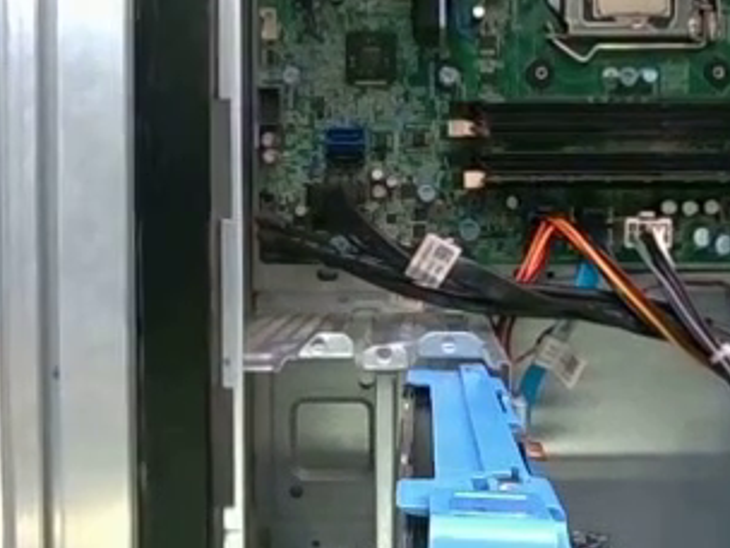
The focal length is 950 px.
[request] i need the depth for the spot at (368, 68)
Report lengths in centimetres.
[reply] 39.4 centimetres.
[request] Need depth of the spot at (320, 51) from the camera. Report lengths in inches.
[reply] 15.6 inches.
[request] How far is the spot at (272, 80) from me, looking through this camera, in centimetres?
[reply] 39.7 centimetres.
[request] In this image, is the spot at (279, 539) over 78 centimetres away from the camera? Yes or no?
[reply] No.
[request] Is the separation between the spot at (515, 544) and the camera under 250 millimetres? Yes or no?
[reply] Yes.
